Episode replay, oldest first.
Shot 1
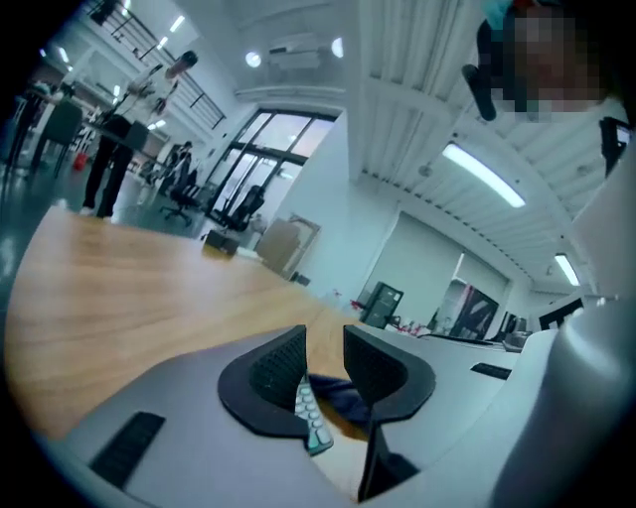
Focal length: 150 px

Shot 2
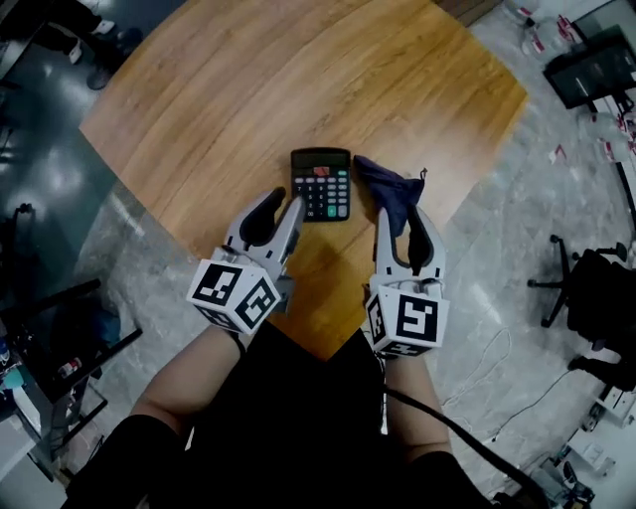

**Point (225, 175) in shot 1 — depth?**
3.83 m

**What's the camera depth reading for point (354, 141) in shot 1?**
1.84 m

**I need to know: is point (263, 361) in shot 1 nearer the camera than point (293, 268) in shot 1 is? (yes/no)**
yes

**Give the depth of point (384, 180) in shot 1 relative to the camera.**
2.73 m

